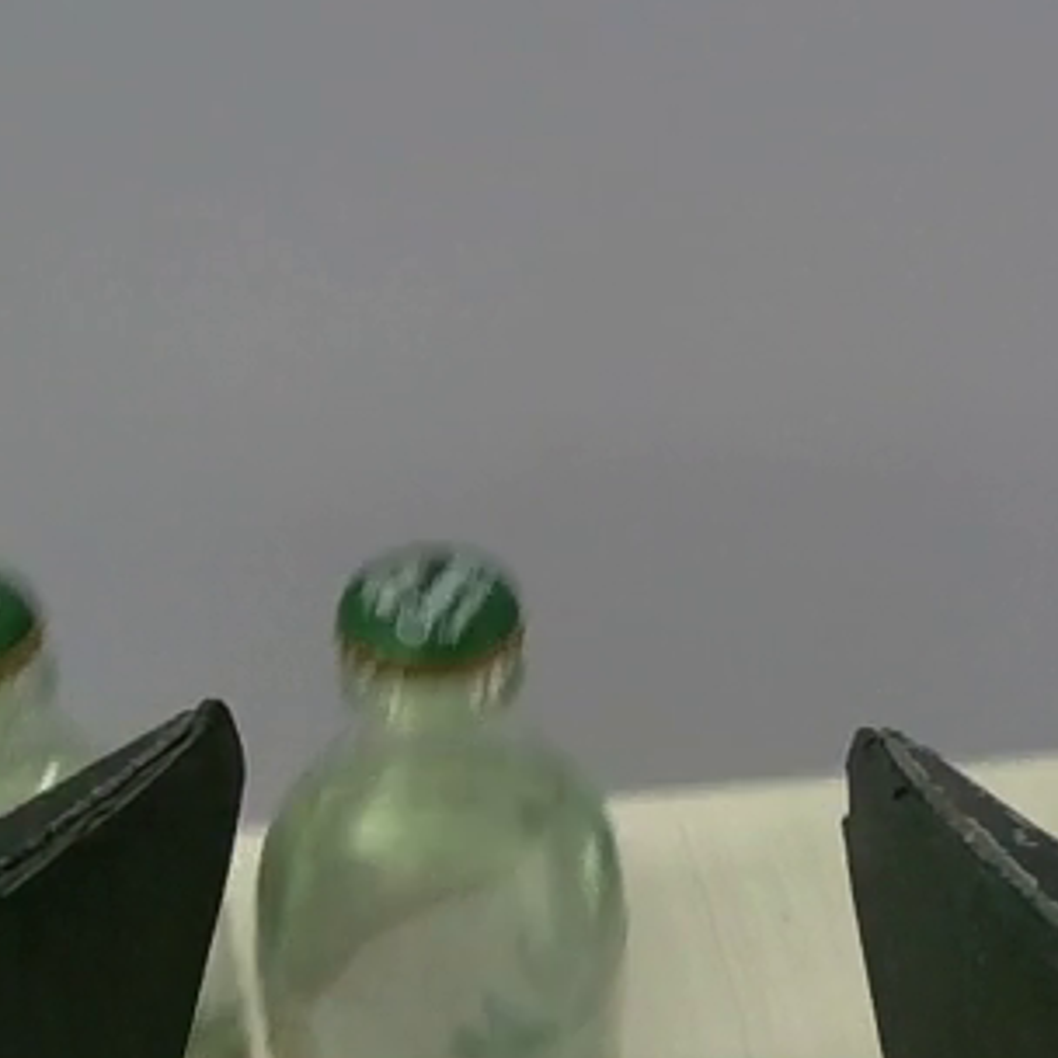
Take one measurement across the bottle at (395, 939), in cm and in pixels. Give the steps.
Physical size ≈ 6.1 cm
Edge pixels: (259, 939), (624, 939)
Size in the image = 624 - 259 = 365 px
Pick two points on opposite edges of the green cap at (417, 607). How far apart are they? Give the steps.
Physical size ≈ 2.7 cm
Edge pixels: (339, 607), (520, 607)
Size in the image = 520 - 339 = 181 px
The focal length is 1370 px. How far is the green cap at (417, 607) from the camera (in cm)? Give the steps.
Distance = focal length × physical size / size in the image = 1370 × 2.7 / 181 = 20.4 cm
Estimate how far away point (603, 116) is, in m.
0.41
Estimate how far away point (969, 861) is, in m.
0.10
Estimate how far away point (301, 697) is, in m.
0.51
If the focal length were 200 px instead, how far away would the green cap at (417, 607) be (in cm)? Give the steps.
Distance = focal length × physical size / size in the image = 200 × 2.7 / 181 = 3.0 cm
